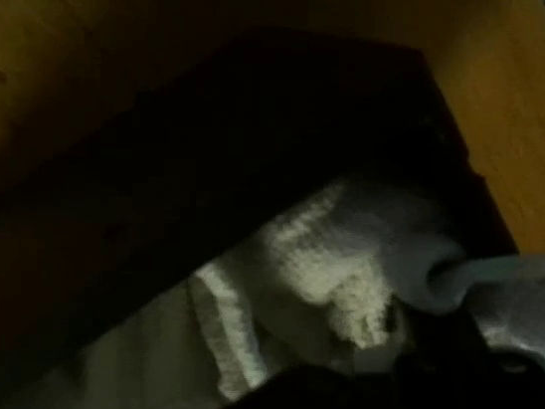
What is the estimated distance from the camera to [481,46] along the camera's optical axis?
28.3cm

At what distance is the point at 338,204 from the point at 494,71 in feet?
0.51

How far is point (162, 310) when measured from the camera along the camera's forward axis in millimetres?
183

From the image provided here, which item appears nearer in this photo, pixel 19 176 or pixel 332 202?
pixel 332 202

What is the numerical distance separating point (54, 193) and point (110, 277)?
3.44 inches

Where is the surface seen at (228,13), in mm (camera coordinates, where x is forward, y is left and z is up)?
(257, 15, 66)

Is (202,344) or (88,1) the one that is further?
(88,1)

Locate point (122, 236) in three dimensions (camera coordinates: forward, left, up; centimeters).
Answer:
(14.6, 3.0, -0.6)

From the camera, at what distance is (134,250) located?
13.5cm

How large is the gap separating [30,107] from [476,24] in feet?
0.55

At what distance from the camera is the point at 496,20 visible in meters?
0.28

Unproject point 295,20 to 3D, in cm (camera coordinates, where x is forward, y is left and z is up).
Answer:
(26.3, -0.8, 6.6)

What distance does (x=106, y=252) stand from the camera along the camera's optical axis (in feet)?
0.47

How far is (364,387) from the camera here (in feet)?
0.41

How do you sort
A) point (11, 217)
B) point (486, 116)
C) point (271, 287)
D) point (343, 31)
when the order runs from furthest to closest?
point (486, 116), point (343, 31), point (11, 217), point (271, 287)

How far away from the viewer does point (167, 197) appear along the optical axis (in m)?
0.15

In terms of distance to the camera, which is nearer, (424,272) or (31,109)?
(424,272)

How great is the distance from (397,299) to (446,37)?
6.13 inches

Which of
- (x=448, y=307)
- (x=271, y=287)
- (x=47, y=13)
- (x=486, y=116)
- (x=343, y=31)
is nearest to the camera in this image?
(x=448, y=307)

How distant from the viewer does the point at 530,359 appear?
126mm

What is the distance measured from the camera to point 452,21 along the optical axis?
0.910 ft

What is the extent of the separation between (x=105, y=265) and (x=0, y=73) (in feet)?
0.44

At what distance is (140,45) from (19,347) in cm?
14.5
